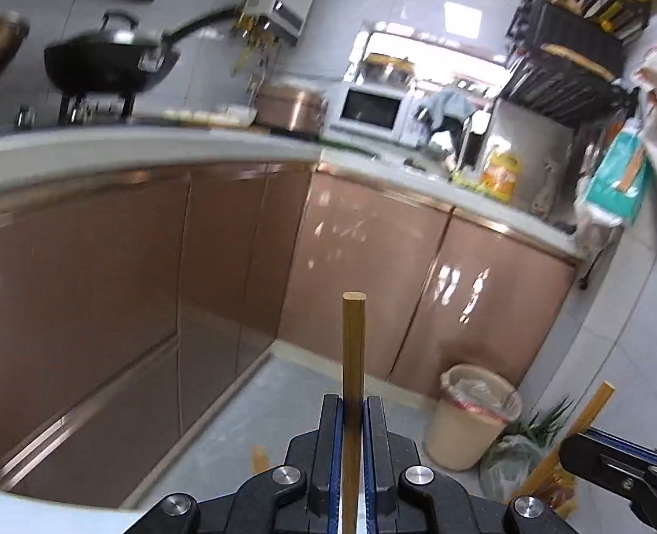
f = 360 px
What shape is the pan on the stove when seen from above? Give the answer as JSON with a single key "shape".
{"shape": "round"}
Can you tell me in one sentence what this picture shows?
A black gripper holds an upright wooden stick in a kitchen with shiny brown cabinets, a light countertop, a pan on the stove and a small lined bin on the floor.
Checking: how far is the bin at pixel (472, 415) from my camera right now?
~86.5 centimeters.
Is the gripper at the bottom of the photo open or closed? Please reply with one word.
Closed
